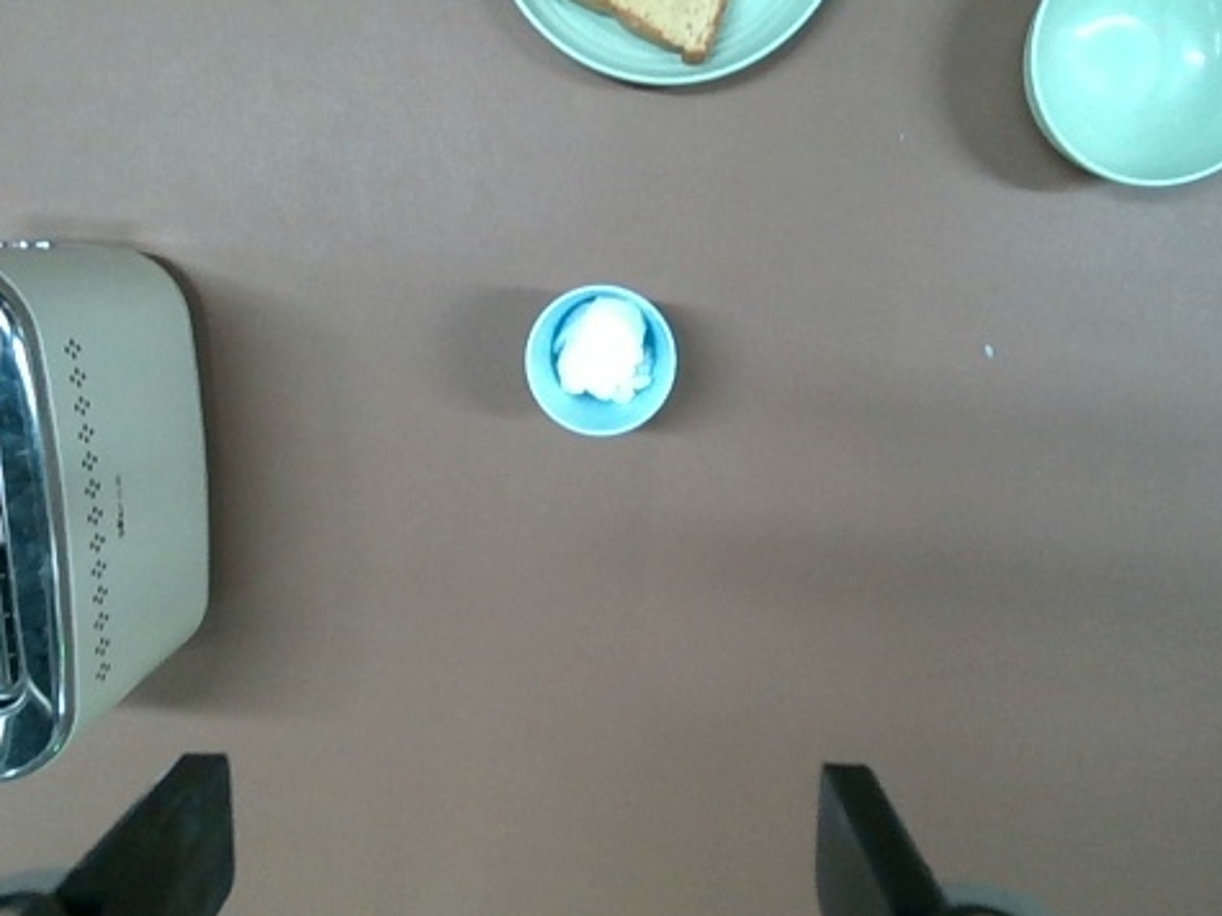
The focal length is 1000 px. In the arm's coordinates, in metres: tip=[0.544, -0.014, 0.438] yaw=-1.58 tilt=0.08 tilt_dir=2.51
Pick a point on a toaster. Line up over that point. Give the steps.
Toaster: at (11, 379)
Going straight down, the gripper lands at: (604, 435)
Offset right in the picture ≈ -0.250 m
Offset up in the picture ≈ 0.054 m
Picture right, in the arm's axes = (cos(yaw), sin(yaw)) = (cos(-1.58), sin(-1.58)) = (-0.009, -1.000)
Picture up, in the arm's axes = (-sin(yaw), cos(yaw)) = (1.000, -0.009)
Move = offset right · picture right + offset up · picture up = -0.250 · (-0.009, -1.000) + 0.054 · (1.000, -0.009) = (0.056, 0.250) m
Target = tip + move = (0.544, -0.014) + (0.056, 0.250) = (0.600, 0.236) m
Distance to move = √(0.056² + 0.250²) = 0.256 m
Lined up before moving (within 0.02 m)? 0.256 ≥ 0.02, so no
